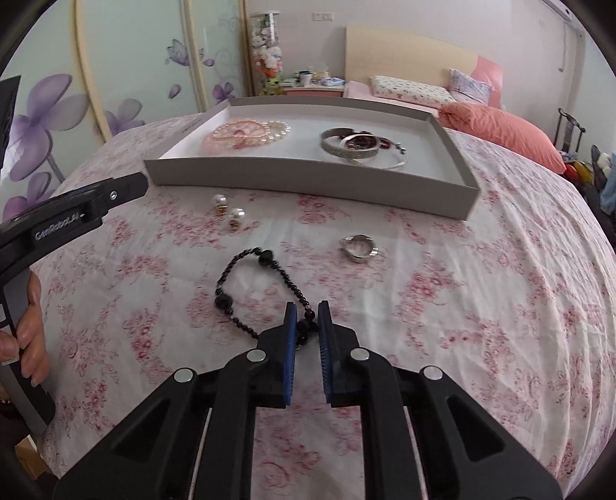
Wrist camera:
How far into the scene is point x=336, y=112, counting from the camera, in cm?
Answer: approx. 31 centimeters
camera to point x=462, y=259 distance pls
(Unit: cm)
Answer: approx. 15 centimeters
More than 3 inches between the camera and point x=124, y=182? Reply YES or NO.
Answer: YES
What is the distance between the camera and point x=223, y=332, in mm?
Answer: approx. 122 millimeters
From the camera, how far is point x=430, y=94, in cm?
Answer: approx. 127 centimeters
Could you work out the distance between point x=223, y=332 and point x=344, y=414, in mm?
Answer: approx. 78 millimeters
